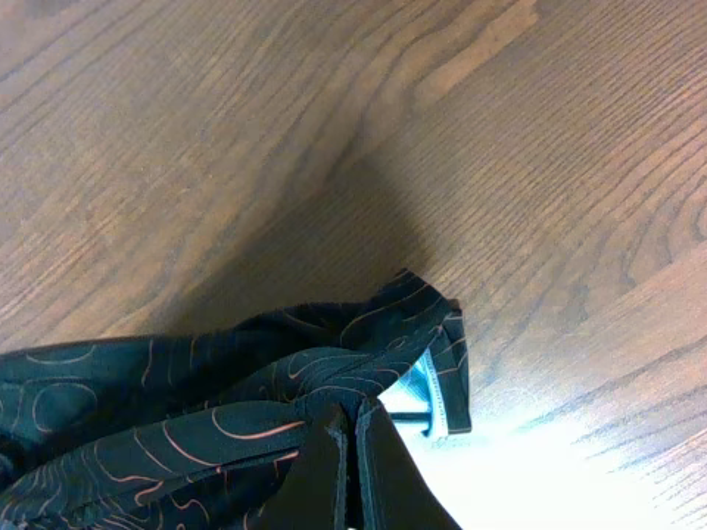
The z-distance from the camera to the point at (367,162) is 34.0 centimetres.
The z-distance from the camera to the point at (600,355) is 31.5 centimetres.
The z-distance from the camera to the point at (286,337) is 34.4 centimetres.
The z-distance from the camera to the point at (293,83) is 34.9 centimetres.
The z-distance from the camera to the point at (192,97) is 36.3 centimetres.
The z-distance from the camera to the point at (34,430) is 38.0 centimetres.
